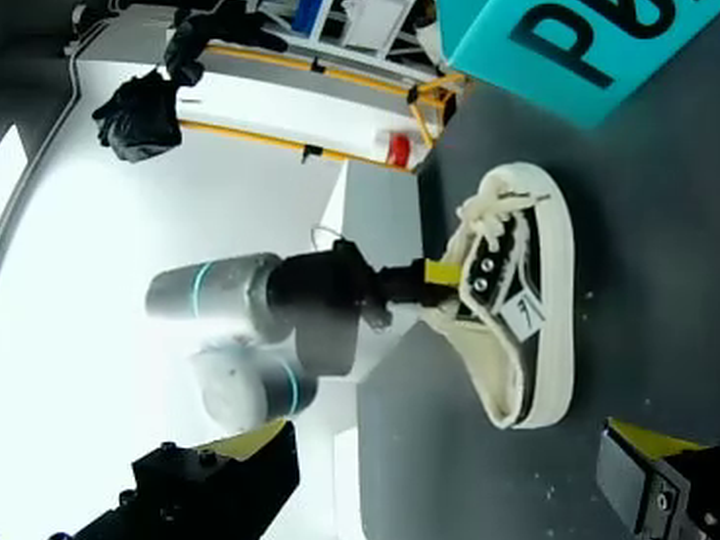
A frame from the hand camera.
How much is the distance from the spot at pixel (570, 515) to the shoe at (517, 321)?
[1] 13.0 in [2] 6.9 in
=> 2
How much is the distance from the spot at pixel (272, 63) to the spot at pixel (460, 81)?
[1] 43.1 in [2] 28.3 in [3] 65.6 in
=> 1
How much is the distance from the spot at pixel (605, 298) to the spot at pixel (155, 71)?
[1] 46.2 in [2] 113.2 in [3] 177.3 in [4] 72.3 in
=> 4
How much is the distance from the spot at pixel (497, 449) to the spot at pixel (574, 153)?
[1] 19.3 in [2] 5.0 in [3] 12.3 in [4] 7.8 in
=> 3
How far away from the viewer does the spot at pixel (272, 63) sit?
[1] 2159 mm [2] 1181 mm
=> 1
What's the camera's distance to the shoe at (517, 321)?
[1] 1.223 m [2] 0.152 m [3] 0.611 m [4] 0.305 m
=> 4
